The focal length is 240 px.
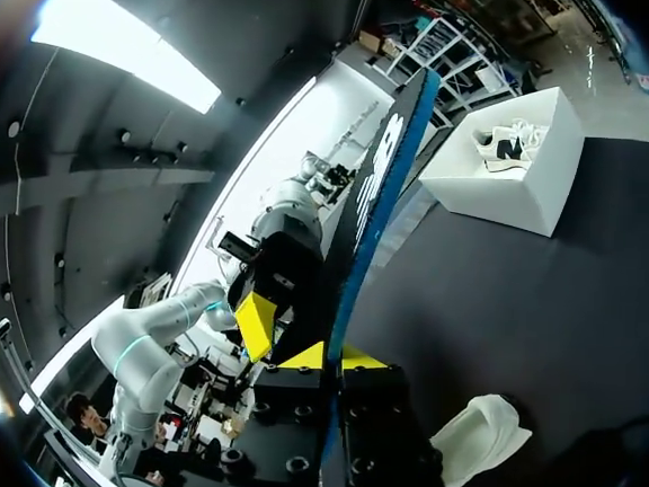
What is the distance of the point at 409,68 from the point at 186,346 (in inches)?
319.31

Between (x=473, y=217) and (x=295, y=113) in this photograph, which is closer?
(x=473, y=217)

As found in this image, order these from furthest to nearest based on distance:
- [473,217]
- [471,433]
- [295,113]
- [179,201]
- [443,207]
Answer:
[179,201] → [295,113] → [443,207] → [473,217] → [471,433]

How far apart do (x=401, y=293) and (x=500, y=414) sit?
467mm

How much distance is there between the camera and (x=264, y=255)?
0.665 ft

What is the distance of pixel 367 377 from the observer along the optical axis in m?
0.075

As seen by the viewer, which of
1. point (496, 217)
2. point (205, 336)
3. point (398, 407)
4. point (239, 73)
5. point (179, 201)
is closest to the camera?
point (398, 407)

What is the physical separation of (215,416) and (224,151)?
17.432ft

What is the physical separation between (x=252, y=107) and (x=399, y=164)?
16.490 ft

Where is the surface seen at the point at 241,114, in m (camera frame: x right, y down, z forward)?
(-1.679, -2.612, 4.066)

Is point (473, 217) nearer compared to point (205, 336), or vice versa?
point (473, 217)

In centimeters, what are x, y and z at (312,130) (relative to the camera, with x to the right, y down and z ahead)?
(-24.5, -222.1, 426.8)

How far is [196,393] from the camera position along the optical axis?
11.502 feet

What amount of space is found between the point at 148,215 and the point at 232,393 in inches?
145.24

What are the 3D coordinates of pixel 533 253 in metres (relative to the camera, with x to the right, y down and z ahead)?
(0.370, 0.011, 0.299)

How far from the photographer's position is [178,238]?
468.1 centimetres

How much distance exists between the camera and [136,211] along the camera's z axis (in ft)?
10.491

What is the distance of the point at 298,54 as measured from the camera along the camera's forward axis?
147.93 inches

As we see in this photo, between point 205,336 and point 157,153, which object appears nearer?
point 157,153

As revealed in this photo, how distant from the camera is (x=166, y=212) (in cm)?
421.5

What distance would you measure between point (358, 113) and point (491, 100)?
255.5 centimetres

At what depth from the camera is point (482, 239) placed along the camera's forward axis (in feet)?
1.462

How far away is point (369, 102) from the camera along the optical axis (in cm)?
409.6
